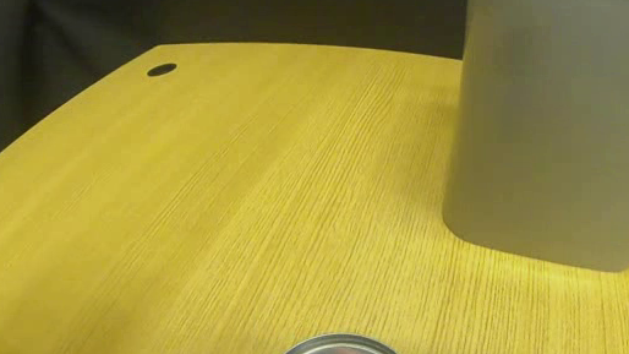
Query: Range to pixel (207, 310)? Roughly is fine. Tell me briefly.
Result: 251 mm, roughly.
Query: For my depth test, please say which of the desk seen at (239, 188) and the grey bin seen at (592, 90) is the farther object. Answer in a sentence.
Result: The desk sits farther back.
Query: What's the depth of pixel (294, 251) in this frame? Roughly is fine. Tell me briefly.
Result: 289 mm from the camera.
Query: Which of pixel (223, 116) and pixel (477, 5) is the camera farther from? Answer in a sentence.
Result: That would be pixel (223, 116).
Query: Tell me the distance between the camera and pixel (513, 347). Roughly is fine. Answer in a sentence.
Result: I'd say 207 mm.
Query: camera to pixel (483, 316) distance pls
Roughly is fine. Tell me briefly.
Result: Roughly 229 mm.
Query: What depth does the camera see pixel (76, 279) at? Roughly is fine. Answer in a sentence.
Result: Pixel (76, 279) sits about 278 mm away.
